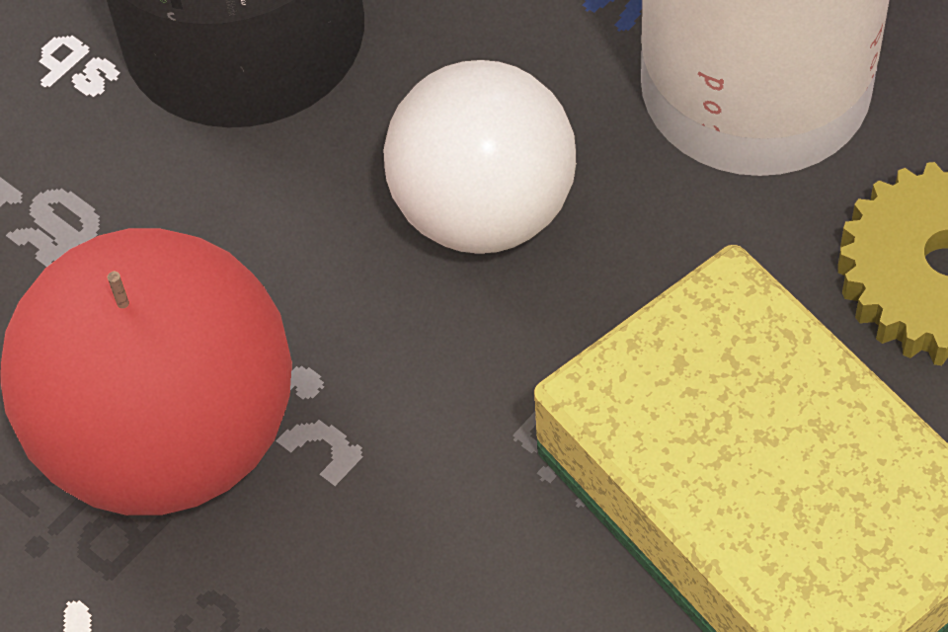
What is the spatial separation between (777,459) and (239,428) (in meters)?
0.108

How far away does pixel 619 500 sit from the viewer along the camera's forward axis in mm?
455

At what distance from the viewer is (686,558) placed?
0.441 metres

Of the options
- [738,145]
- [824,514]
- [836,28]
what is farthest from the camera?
[738,145]

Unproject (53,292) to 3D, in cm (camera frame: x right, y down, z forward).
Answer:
(-8.5, -0.5, 45.0)

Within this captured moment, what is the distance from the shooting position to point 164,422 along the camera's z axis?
440mm

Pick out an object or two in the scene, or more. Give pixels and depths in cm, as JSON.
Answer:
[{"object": "ball", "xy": [480, 156], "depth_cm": 47.8}]

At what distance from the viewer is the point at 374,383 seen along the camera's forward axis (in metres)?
0.495

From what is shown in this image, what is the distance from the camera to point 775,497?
0.445 m

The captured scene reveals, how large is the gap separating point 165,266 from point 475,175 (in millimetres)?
72

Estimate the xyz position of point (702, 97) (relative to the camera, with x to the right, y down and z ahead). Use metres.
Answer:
(0.051, -0.049, 0.500)

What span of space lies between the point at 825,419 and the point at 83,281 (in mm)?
152

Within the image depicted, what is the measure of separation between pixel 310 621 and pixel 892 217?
0.158 meters

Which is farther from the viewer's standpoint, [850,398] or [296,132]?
[296,132]

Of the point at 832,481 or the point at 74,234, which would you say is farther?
the point at 74,234

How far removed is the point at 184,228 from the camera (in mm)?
519

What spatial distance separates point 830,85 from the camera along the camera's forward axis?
0.494m

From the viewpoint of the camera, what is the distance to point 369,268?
51.1 centimetres
